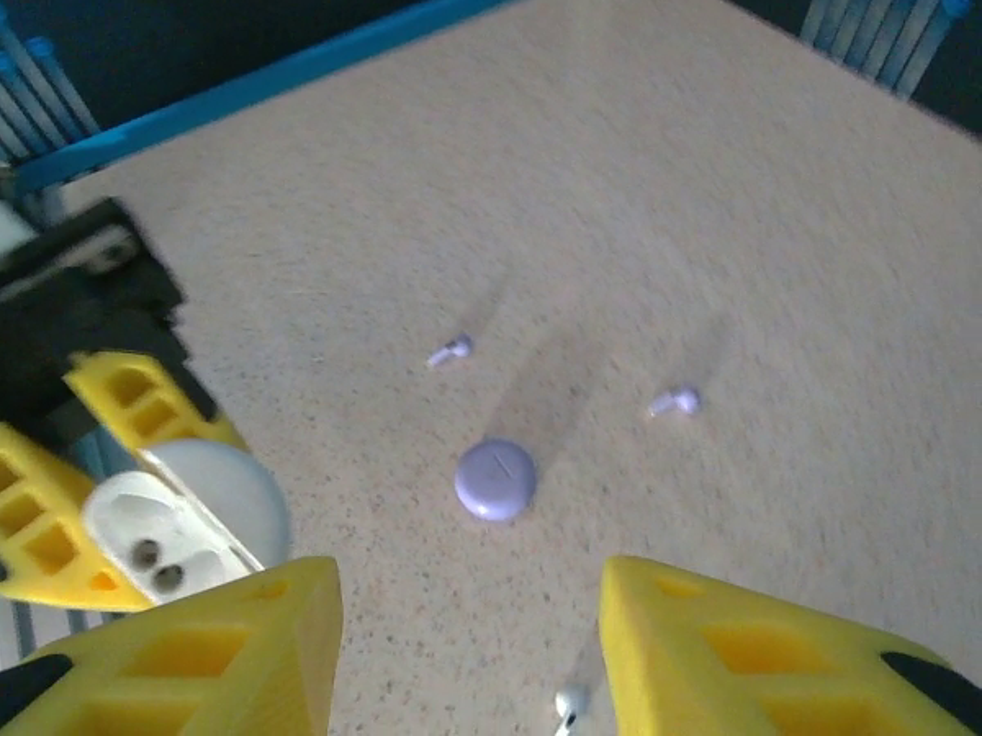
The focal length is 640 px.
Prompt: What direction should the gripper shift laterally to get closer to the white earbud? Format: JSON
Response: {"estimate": "right"}

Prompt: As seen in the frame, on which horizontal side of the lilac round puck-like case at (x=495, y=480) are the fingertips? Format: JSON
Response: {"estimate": "left"}

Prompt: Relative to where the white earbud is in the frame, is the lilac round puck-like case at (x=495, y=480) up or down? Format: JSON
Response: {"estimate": "up"}

